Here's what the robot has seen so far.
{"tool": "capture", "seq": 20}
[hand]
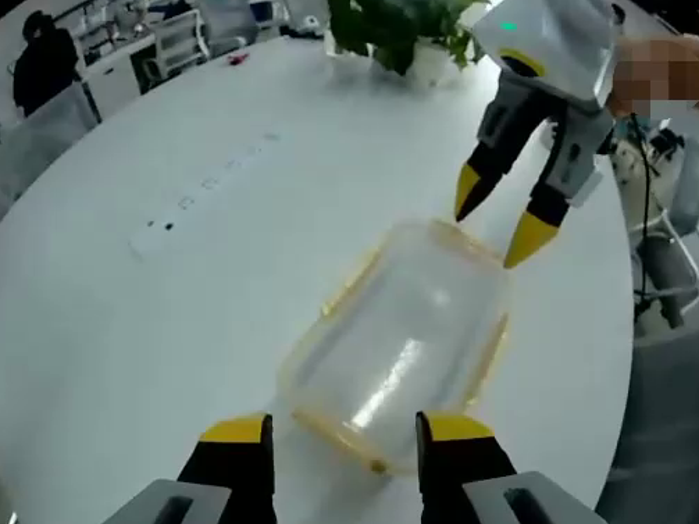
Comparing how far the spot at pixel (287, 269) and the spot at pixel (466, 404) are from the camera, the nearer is the spot at pixel (466, 404).
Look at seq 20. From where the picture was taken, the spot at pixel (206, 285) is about 26.7 centimeters away.
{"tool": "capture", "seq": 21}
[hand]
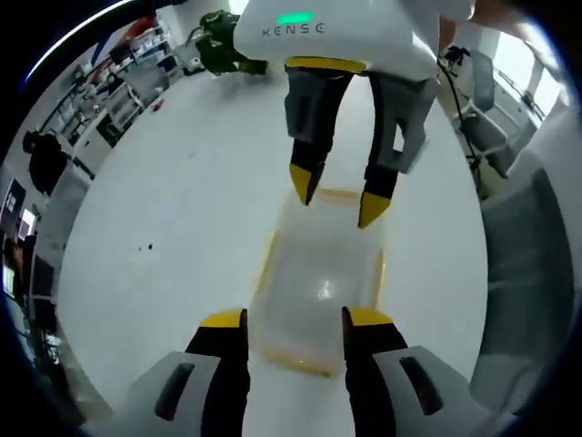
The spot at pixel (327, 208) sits 27.1 centimeters from the camera.
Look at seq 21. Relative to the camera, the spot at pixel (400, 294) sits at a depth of 20.9 centimeters.
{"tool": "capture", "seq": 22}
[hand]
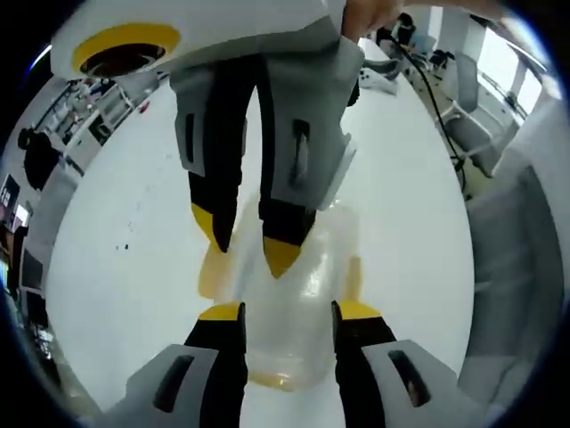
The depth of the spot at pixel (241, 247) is 23.4 centimeters.
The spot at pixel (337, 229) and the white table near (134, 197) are 39.5 centimeters apart.
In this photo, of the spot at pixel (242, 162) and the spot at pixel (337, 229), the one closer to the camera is the spot at pixel (337, 229).
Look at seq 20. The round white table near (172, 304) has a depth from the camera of 25.2 centimeters.
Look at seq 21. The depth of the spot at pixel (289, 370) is 18.1 centimeters.
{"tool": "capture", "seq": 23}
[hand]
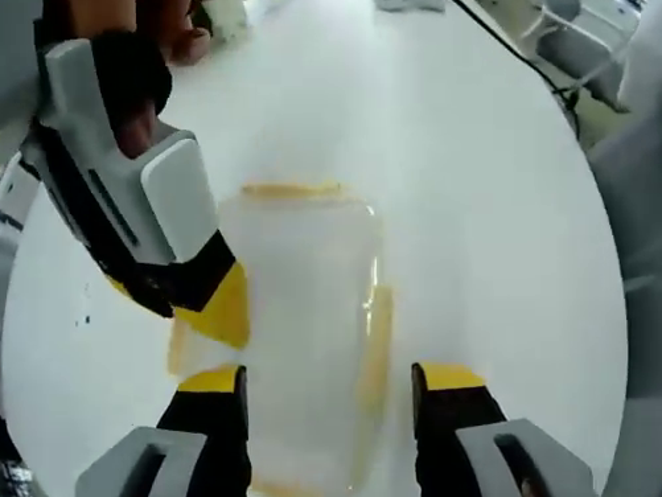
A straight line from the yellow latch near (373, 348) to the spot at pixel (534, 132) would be 27.0 centimeters long.
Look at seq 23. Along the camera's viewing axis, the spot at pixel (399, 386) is 17.4 centimeters out.
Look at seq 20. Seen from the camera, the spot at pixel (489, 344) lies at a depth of 24.6 centimeters.
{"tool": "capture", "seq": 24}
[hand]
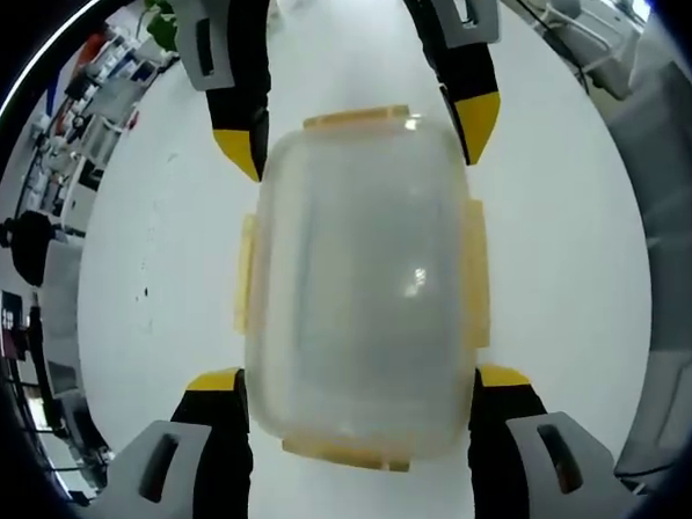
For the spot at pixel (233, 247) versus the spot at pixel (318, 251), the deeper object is the spot at pixel (233, 247).
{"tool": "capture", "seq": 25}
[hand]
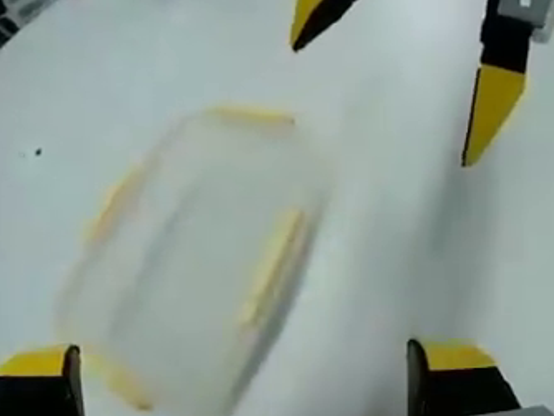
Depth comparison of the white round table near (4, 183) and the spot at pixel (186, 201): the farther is the white round table near (4, 183).
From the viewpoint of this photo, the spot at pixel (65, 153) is 34.3 centimeters away.
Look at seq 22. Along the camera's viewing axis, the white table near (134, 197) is 29.5 centimeters out.
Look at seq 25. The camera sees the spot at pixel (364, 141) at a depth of 28.1 centimeters.
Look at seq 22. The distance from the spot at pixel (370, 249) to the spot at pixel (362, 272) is 3.2 centimeters.
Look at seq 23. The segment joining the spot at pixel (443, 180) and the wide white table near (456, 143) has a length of 4.8 centimeters.
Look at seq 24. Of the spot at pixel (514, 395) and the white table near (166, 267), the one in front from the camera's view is the spot at pixel (514, 395).
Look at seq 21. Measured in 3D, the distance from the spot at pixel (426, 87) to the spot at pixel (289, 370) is 28.6 centimeters.
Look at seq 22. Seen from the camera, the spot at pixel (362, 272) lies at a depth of 21.0 centimeters.
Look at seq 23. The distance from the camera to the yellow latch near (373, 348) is 18.8 centimeters.
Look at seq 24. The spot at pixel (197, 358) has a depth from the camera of 20.2 centimeters.
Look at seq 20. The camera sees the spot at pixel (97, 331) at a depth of 22.6 centimeters.
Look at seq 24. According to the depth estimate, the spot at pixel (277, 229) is 17.2 centimeters from the camera.
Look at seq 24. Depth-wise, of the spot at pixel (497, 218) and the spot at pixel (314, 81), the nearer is the spot at pixel (497, 218).
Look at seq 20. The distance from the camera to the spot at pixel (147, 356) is 22.0 centimeters.
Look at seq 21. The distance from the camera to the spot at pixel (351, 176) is 29.2 centimeters.
